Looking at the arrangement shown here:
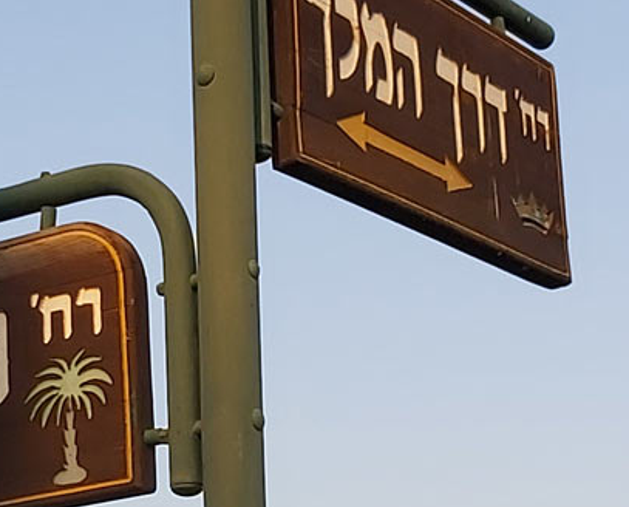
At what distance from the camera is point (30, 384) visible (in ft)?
15.4

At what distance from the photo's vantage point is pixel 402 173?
16.2ft

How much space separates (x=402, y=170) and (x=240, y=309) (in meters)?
0.65

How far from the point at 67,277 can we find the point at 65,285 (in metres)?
0.02

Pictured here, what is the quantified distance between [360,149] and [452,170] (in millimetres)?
418

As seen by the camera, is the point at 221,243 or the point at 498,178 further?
the point at 498,178

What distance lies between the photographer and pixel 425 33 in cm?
523

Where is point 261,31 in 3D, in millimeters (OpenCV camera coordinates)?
(-114, -480, 4721)

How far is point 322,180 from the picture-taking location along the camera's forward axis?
15.5ft

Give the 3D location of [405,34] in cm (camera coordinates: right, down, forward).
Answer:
(21, -51, 514)

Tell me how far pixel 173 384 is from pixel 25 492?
425mm

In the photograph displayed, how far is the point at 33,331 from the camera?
4.74 m

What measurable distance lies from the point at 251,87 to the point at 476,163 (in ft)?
2.80

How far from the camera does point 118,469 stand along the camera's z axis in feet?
14.7

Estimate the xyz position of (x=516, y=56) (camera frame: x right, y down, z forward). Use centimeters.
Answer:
(52, -50, 563)

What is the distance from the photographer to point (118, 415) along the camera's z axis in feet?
14.8

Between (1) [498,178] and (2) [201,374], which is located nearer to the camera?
(2) [201,374]

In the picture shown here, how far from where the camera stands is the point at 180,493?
14.5 feet

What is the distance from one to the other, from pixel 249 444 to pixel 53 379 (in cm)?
53

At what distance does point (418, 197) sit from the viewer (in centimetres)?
499
